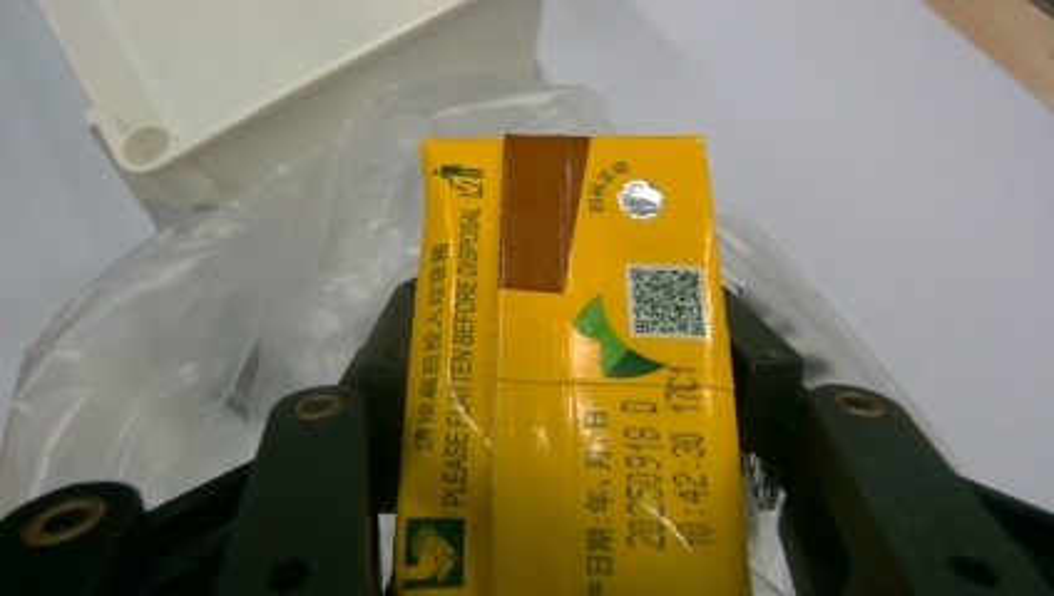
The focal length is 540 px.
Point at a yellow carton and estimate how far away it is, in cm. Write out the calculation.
Location: (572, 490)
Edges: (411, 366), (729, 366)
Size in the image = 729 - 411 = 318 px
Physical size ≈ 4.3 cm
Distance = focal length * physical size / size in the image = 540 * 4.3 / 318 = 7.3 cm
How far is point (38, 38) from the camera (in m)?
0.297
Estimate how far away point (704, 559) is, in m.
0.065
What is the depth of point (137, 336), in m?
0.176
